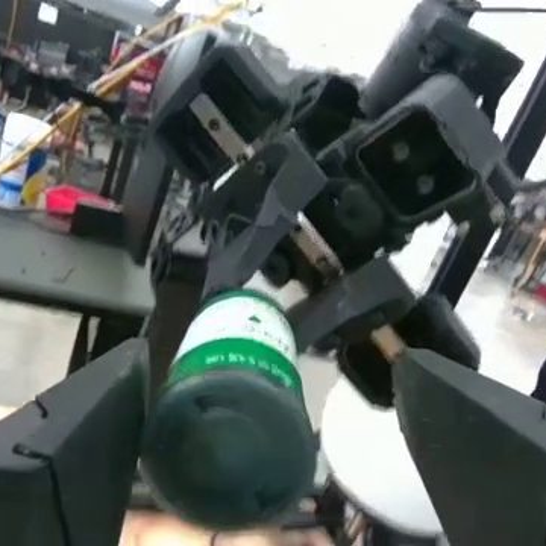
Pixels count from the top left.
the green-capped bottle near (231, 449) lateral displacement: left: 0.4 inches
